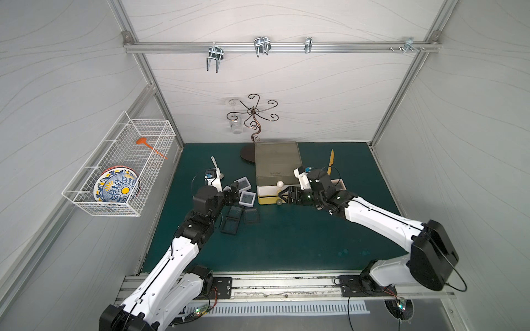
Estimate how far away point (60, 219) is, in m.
0.516
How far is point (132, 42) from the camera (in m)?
0.784
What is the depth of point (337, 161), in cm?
115.7
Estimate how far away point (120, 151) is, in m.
0.724
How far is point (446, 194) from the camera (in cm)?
76.5
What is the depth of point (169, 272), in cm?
46.5
